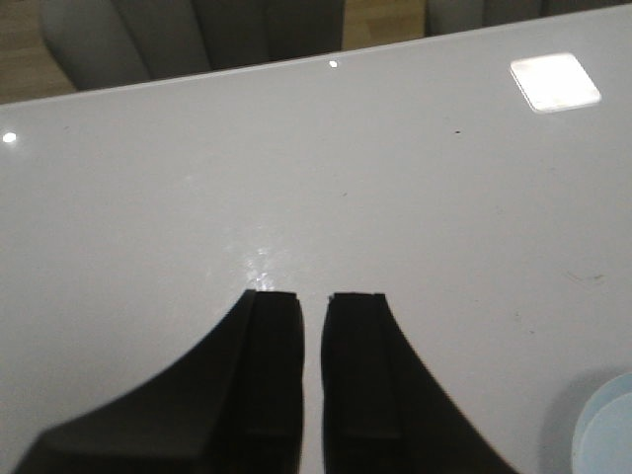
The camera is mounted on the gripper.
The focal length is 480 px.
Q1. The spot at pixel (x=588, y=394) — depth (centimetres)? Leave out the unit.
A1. 40.3

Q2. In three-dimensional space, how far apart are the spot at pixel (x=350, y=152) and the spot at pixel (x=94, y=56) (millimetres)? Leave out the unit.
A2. 460

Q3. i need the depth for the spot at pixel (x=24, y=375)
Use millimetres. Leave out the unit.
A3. 437

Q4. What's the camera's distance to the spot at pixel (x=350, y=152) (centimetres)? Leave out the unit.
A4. 57.2

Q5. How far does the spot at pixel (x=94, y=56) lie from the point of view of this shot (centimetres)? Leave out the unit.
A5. 75.8

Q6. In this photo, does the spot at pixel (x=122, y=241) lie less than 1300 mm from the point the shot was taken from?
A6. yep

